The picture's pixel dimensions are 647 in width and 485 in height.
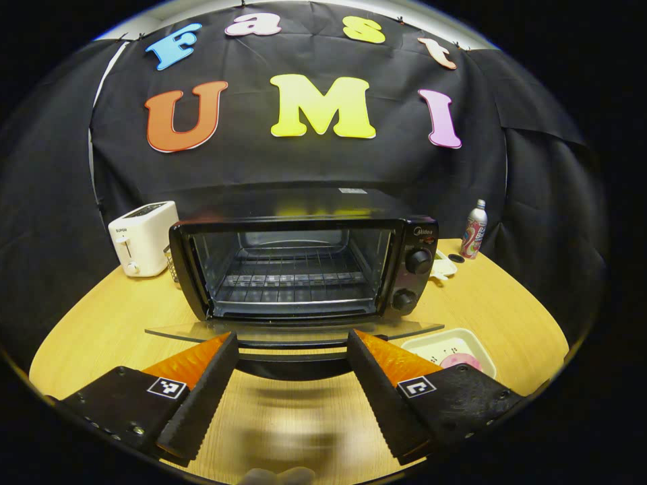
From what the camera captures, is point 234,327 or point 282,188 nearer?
point 234,327

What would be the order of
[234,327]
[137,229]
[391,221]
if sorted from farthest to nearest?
[137,229] > [234,327] > [391,221]

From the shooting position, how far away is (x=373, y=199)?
301mm

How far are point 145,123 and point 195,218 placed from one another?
0.603 meters

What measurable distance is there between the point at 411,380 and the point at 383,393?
14 millimetres

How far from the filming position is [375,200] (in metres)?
0.296

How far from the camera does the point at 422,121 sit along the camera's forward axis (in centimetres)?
57.8

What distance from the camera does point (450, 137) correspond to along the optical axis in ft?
1.960

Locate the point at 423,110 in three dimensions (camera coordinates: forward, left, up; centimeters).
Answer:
(56.5, -37.6, 52.7)

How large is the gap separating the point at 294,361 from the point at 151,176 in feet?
2.259

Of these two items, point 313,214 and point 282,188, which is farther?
point 282,188

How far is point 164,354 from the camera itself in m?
0.194

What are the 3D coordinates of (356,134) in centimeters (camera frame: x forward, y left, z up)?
(56.6, -11.0, 36.6)

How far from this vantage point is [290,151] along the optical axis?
0.548 meters

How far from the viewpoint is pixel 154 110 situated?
1.280 ft

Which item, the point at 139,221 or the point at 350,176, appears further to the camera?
the point at 350,176

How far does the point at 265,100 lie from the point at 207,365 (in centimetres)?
68.8

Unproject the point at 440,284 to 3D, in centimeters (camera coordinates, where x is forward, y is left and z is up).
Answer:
(38.5, -24.1, -9.4)

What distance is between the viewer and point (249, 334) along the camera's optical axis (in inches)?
10.16

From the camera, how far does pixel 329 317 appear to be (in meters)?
0.268

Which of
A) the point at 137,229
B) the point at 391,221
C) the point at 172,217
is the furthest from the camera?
the point at 172,217

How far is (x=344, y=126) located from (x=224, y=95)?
38.2cm

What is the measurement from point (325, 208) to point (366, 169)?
0.431 meters
